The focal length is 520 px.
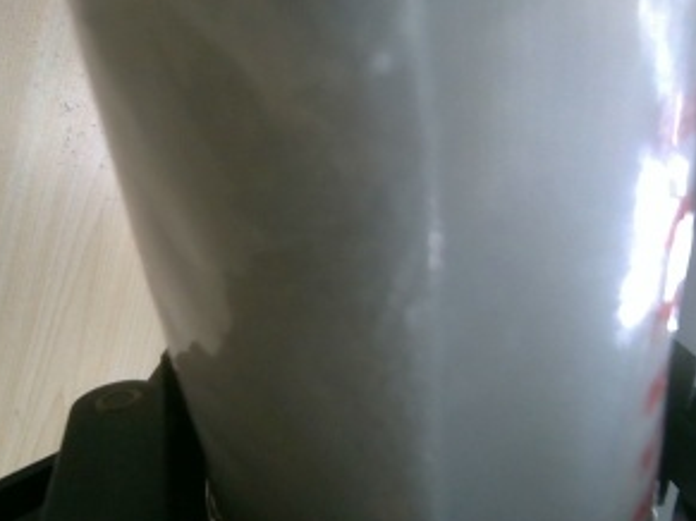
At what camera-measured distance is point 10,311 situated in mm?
227

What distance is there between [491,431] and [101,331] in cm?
29.1

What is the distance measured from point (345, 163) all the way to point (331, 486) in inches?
1.40

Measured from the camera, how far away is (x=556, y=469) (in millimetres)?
58

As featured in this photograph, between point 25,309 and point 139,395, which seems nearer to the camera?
point 139,395

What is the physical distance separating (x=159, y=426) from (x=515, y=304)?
0.047 metres

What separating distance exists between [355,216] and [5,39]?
8.12 inches

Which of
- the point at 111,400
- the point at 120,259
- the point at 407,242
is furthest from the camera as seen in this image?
the point at 120,259

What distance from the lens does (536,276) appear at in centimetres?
5.3

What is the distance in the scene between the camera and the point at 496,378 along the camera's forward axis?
55mm

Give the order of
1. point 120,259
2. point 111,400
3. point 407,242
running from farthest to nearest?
point 120,259, point 111,400, point 407,242

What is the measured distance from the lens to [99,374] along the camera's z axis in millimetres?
307

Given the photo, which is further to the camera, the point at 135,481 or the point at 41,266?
the point at 41,266

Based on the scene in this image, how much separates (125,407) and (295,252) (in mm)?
37

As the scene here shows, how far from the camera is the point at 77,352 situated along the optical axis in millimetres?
282

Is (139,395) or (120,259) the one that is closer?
(139,395)

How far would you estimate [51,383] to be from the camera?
266 mm

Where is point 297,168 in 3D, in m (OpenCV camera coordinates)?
(-0.005, -0.009, 0.050)

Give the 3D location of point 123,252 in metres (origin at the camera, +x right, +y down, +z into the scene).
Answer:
(-0.130, -0.005, 0.302)

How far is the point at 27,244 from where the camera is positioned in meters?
0.227

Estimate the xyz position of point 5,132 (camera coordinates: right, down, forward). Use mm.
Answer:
(-133, -50, 203)

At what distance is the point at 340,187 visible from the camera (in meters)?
0.050

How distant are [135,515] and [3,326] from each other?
21.4 cm
